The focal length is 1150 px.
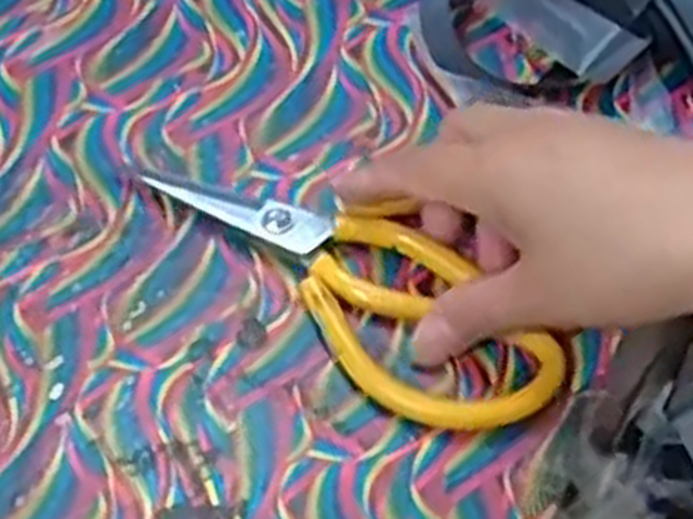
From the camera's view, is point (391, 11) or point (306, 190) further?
point (391, 11)

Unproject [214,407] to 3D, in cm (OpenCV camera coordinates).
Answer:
(-4.7, 5.2, 40.7)

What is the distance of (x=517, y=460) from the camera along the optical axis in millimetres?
393

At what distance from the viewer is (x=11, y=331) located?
42.5 cm

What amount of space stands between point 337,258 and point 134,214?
0.084m

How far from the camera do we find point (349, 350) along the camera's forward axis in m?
0.413

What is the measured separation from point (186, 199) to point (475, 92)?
0.424 feet

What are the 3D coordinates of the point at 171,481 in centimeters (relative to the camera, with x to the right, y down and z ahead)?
(-5.9, 7.5, 38.9)

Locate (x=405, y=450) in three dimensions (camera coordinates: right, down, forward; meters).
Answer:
(0.021, 0.066, 0.397)

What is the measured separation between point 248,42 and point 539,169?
0.192 metres

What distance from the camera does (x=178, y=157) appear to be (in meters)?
0.474

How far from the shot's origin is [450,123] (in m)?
0.435

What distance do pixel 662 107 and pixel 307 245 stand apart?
0.544 ft

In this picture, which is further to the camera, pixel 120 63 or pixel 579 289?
pixel 120 63

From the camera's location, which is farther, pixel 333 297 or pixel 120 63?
pixel 120 63

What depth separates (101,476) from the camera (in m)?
0.390

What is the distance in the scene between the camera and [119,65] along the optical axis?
507 mm

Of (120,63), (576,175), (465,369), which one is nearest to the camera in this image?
(576,175)

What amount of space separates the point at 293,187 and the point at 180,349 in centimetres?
8.3

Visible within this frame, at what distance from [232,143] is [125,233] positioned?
61 mm

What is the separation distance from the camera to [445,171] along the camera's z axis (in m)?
0.391

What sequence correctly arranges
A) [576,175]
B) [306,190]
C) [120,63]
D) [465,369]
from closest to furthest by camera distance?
[576,175]
[465,369]
[306,190]
[120,63]

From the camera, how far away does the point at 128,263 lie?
0.444 metres
